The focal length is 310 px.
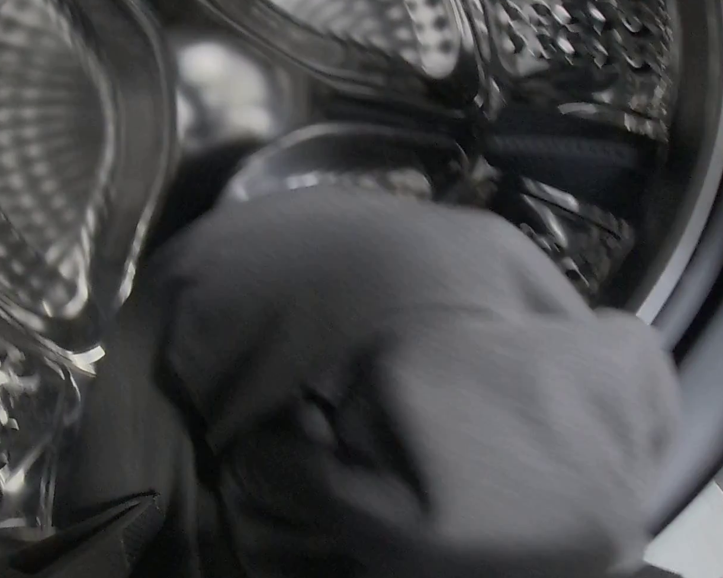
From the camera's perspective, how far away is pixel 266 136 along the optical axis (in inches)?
7.38

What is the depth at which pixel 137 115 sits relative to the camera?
141 mm

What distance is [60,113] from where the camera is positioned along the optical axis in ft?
0.380

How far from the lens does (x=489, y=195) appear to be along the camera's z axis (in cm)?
31.6

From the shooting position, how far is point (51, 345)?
16.7cm

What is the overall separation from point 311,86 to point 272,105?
29mm

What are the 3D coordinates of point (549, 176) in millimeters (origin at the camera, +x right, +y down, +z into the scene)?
(161, -99, 246)

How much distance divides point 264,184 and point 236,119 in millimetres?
46

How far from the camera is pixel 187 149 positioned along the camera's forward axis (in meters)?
0.166

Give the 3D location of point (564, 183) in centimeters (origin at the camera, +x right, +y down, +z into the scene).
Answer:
(16.8, -9.1, 23.6)

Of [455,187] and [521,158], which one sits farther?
[455,187]

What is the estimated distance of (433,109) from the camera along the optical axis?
0.873ft

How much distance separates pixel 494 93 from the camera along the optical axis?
0.922 ft

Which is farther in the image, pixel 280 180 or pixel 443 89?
pixel 443 89

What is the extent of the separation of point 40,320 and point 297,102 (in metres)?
0.251

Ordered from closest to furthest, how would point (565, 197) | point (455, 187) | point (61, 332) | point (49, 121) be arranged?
point (49, 121) → point (61, 332) → point (565, 197) → point (455, 187)

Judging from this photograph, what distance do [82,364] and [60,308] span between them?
5.8 cm

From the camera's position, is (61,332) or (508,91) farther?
(508,91)

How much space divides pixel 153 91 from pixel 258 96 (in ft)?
0.205

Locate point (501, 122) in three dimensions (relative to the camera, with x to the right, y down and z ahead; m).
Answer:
(0.136, -0.159, 0.275)

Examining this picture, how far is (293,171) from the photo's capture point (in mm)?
214

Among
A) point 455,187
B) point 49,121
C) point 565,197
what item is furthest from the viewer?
point 455,187

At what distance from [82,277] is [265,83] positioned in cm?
18.2
